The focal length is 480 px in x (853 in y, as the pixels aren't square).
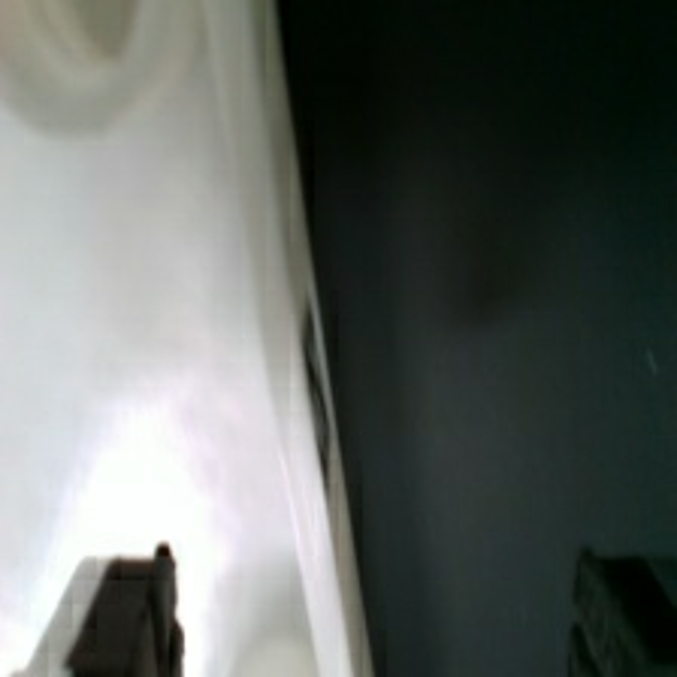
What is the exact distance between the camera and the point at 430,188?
10.1 centimetres

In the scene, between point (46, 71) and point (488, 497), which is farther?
point (488, 497)

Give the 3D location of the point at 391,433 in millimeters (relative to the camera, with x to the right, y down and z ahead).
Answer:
(11, 13, 113)

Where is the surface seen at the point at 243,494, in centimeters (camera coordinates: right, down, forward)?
(-2.4, 2.2, 11.5)

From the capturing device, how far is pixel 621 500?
11.9cm

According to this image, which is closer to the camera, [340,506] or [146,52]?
[146,52]

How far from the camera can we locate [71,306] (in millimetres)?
104

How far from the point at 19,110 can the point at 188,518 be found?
61 mm

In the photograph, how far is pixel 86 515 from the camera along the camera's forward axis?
0.114 meters

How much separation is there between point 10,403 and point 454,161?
4.05 inches

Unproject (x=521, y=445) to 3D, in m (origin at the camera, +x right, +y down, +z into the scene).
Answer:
(0.043, 0.015, 0.115)

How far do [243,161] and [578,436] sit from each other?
0.086 meters

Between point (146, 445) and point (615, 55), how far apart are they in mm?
112

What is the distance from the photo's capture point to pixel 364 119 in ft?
0.322

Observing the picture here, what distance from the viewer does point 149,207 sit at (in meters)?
0.100

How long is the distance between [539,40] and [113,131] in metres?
0.086

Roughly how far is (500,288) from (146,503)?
0.087 metres

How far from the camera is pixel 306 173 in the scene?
100 millimetres

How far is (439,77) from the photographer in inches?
3.81

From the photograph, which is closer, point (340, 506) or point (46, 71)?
point (46, 71)

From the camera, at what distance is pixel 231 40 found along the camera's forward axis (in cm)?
9.3
